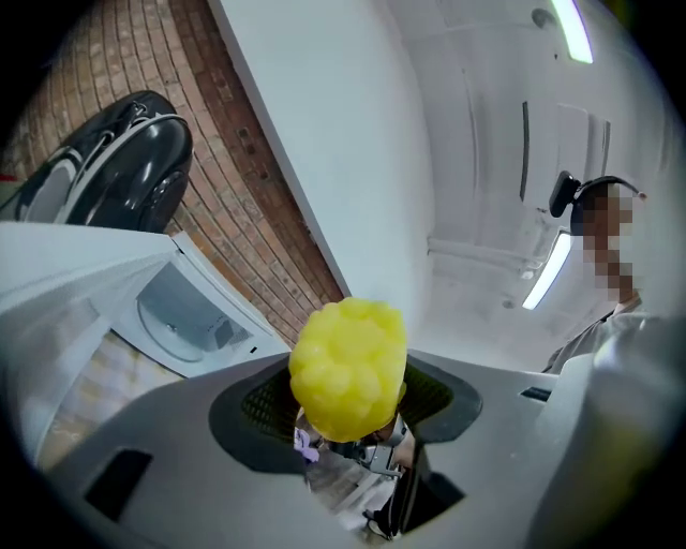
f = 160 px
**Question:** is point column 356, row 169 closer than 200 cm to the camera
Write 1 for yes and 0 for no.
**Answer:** 1

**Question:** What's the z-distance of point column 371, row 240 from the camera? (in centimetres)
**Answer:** 96.4 cm.

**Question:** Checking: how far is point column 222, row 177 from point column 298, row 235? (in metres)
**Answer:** 0.403 m.

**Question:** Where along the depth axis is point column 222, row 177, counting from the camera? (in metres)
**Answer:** 0.445 m.

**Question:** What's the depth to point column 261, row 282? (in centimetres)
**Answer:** 66.8 cm.

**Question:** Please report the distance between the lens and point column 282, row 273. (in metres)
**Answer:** 0.739 m.

